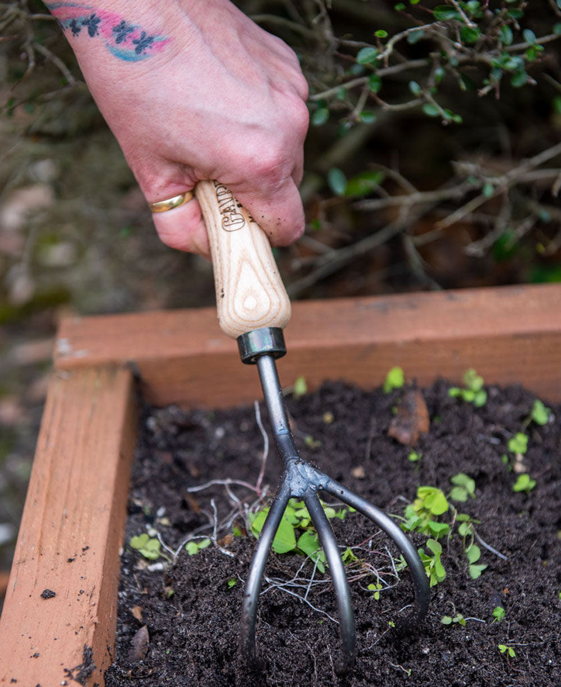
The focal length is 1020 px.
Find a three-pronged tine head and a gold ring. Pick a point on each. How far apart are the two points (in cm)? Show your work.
Three-pronged tine head: pixel (307, 491), depth ≈ 40.3 cm
Gold ring: pixel (170, 202), depth ≈ 46.3 cm
Gap across the image ≈ 13.7 cm
Depth gap = 46.3 − 40.3 = 6.0 cm
Total distance = √(gap across the image² + depth gap²) = √(13.7² + 6.0²) = 15.0 cm
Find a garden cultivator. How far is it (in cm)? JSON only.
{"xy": [262, 346], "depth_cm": 43.0}
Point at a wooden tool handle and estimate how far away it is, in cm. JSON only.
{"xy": [241, 265], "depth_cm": 43.9}
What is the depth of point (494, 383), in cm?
54.5
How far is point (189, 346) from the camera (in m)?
0.54
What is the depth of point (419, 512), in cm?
45.9
